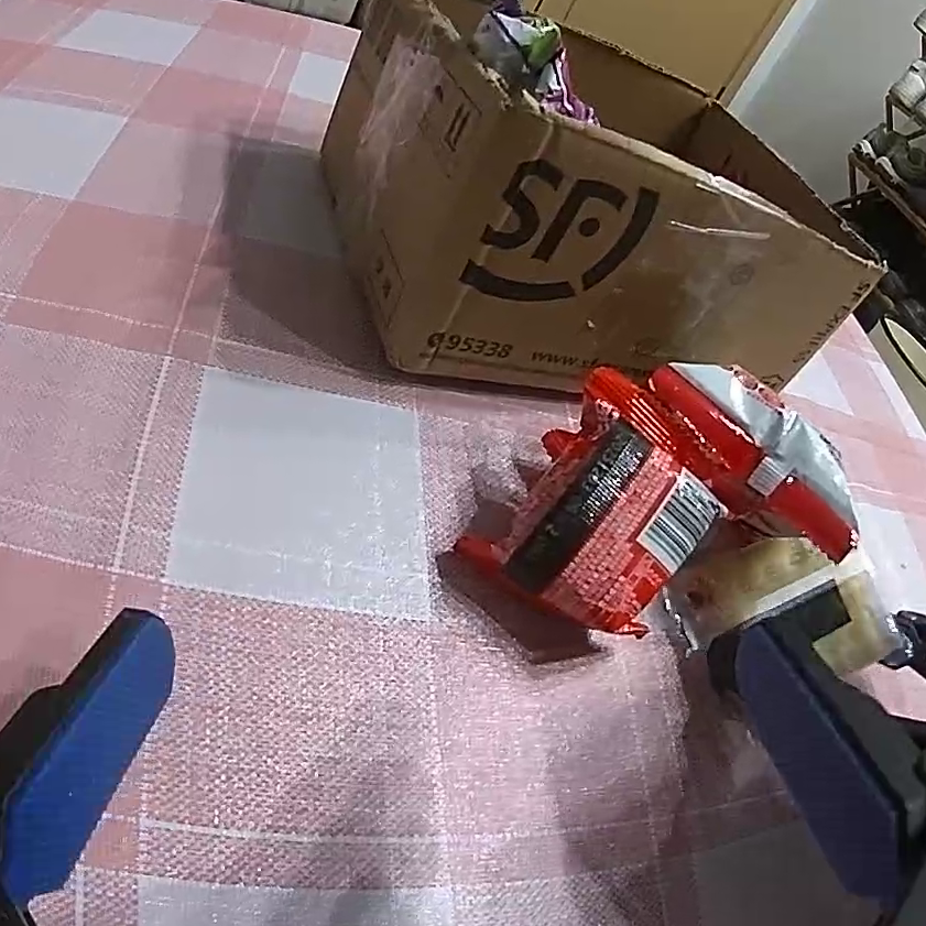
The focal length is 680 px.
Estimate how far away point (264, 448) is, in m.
0.214
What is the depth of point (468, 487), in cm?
23.9
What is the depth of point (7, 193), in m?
0.236
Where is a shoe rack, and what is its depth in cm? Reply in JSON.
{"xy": [899, 120], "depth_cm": 204.8}
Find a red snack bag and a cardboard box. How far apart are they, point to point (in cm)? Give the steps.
Red snack bag: pixel (617, 512), depth ≈ 19.1 cm
Cardboard box: pixel (525, 244), depth ≈ 22.0 cm
Difference in the image plane ≈ 8.9 cm
Depth difference = 22.0 - 19.1 = 2.9 cm
Straight-line distance = √(difference in the image plane² + depth difference²) = √(8.9² + 2.9²) = 9.4 cm
